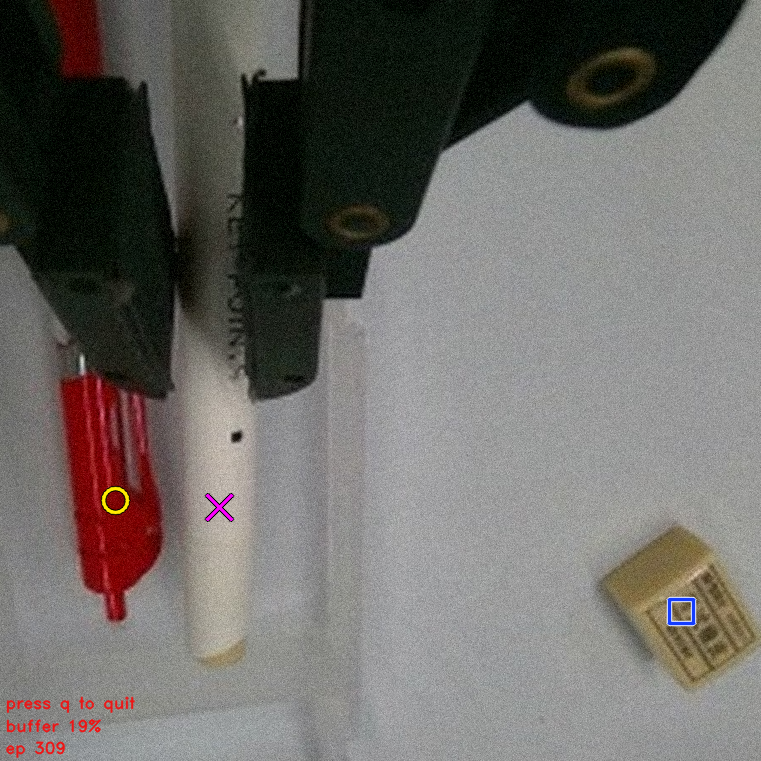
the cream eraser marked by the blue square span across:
2 cm.
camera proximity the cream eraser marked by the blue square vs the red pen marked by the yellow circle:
The red pen.
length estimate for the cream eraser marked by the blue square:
3 cm.
